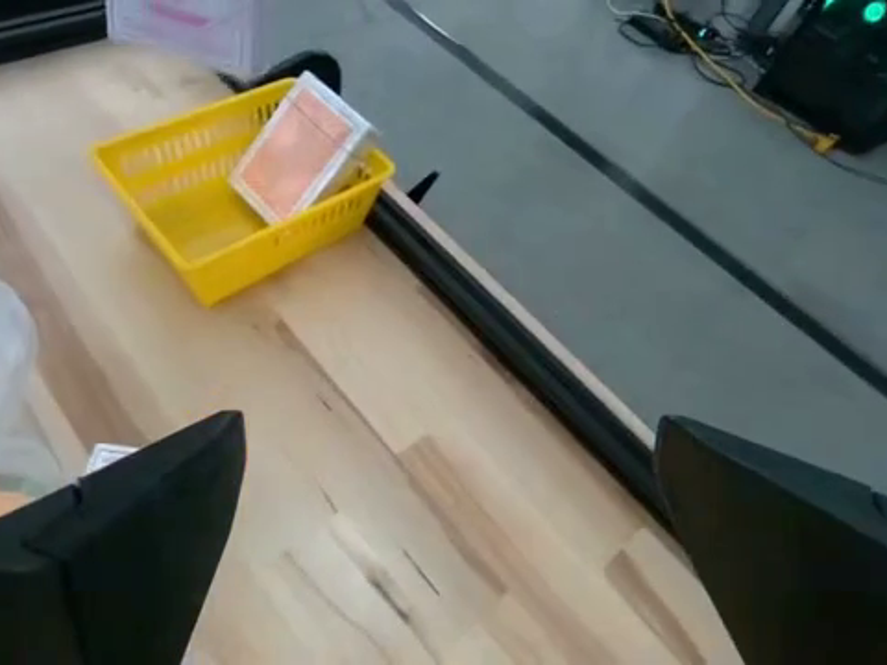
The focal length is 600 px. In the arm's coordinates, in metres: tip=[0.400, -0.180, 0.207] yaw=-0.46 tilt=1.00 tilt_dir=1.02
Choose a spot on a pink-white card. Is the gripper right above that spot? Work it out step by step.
Pink-white card: pixel (202, 28)
Going straight down, the gripper lands at: (352, 643)
Gap right in the image ≈ -0.083 m
Gap up in the image ≈ 0.180 m
Image right, in the arm's axes = (cos(yaw), sin(yaw)) = (cos(-0.46), sin(-0.46)) = (0.896, -0.444)
Image up, in the arm's axes = (-sin(yaw), cos(yaw)) = (0.444, 0.896)
Move = gap right × image right + gap up × image up = -0.083 × (0.896, -0.444) + 0.180 × (0.444, 0.896) = (0.006, 0.198) m
Goal = tip + move = (0.400, -0.180) + (0.006, 0.198) = (0.406, 0.018) m
Length of the move = √(0.006² + 0.198²) = 0.198 m
Lined up (within 0.02 m)? 0.198 ≥ 0.02, so no
